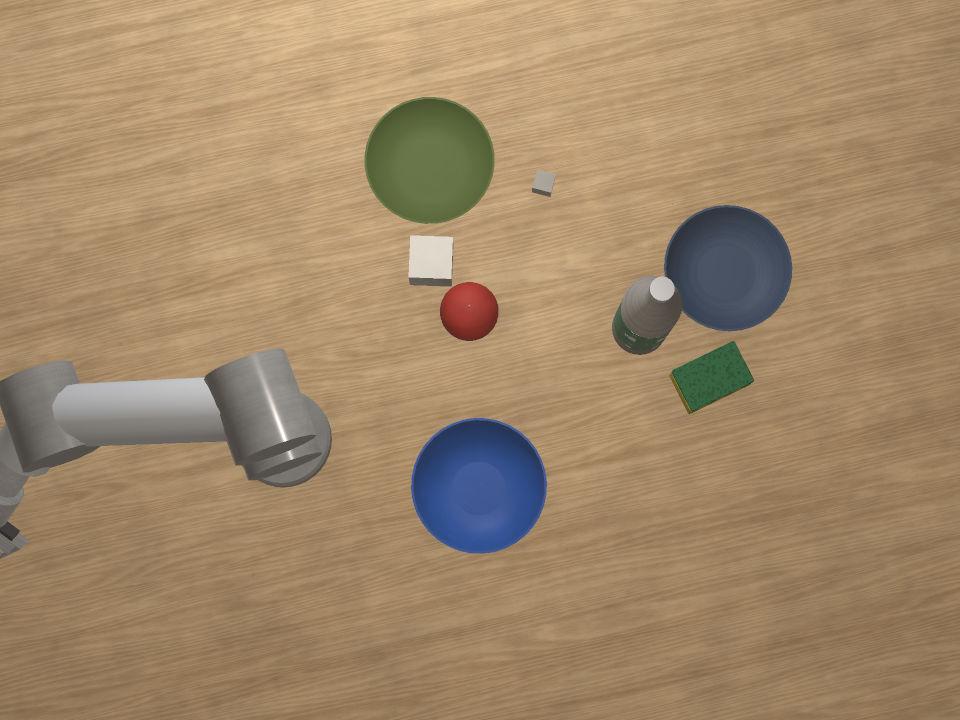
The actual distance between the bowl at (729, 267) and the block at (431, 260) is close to 0.42 metres.
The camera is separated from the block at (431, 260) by 2.45 metres.
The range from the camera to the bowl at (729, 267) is 2.51 metres.
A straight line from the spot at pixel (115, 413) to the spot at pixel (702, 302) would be 0.83 metres long.
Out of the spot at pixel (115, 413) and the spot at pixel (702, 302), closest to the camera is the spot at pixel (115, 413).
